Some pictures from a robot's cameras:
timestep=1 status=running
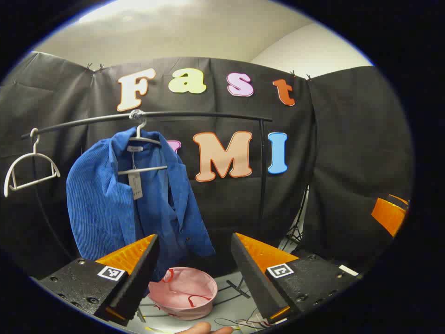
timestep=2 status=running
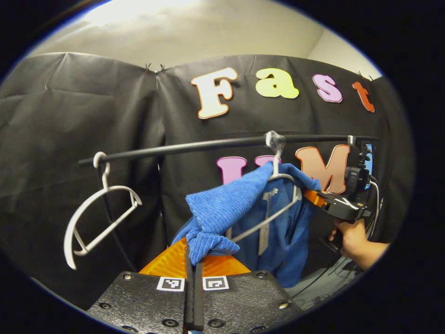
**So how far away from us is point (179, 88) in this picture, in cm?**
around 74.0 cm

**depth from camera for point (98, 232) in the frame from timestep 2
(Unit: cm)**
around 33.6 cm

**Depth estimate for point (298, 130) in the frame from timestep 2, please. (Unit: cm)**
around 61.2 cm

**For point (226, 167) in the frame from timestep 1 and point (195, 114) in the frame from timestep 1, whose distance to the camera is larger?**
point (226, 167) in the frame from timestep 1

